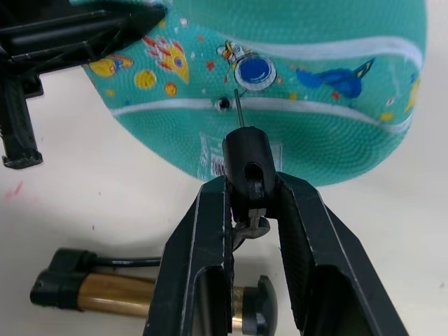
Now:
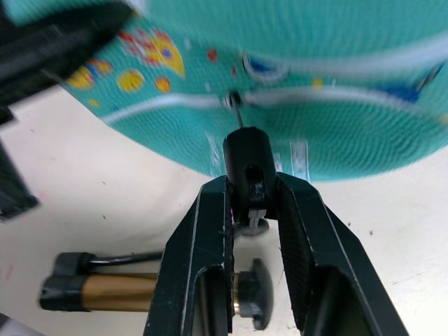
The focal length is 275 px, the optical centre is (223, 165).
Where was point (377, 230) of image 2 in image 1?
hidden
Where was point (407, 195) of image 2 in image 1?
[378, 219]
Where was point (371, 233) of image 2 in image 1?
hidden
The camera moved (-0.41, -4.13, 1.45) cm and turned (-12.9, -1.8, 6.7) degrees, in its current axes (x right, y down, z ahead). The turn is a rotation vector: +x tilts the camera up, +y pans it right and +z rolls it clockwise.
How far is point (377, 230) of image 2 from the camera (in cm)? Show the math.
Same point in image 1: hidden, so can't triangulate
Estimated depth ≈ 19.9 cm
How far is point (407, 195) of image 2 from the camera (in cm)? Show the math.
Same point in image 1: (378, 219)
Lens distortion: small
With the camera's turn undone = (378, 219) rotated by (12.9, 1.8, -6.7) degrees = (389, 138)
Parallax in y = 138 − 195 = -57 px
Pixels from centre = 138 − 165 = -27 px
Depth = (focal length × move down − pixels from centre × move ahead) / parallax = (275 × (-4.13) − (-27) × 1.45) / (-57) = (-1135.75 − (-39.15)) / (-57) = -1096.6 / (-57) = 19.2 cm
